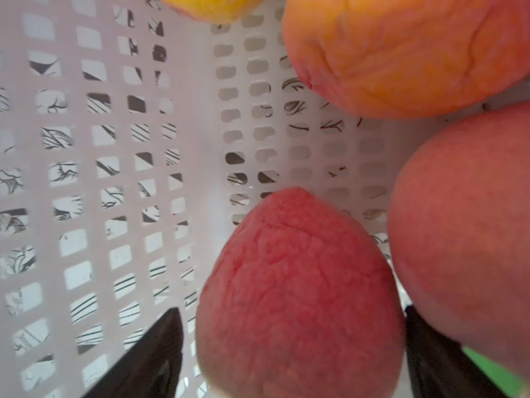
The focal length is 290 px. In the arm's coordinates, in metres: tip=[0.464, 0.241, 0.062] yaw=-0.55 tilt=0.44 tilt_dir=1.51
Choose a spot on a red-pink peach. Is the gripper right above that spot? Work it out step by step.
Red-pink peach: pixel (297, 300)
Spot straight below the gripper: (294, 325)
Error right in the image: about 0.005 m
Error up in the image: about 0.018 m
Image right, in the arm's axes = (cos(yaw), sin(yaw)) = (cos(-0.55), sin(-0.55)) = (0.853, -0.523)
Image up, in the arm's axes = (-sin(yaw), cos(yaw)) = (0.523, 0.853)
Move = error right * image right + error up * image up = 0.005 * (0.853, -0.523) + 0.018 * (0.523, 0.853) = (0.014, 0.013) m
New position = tip + move = (0.464, 0.241) + (0.014, 0.013) = (0.478, 0.254) m
Distance to move = sqrt(0.014^2 + 0.013^2) = 0.019 m
Lined up (within 0.02 m)? 0.019 < 0.02, so yes
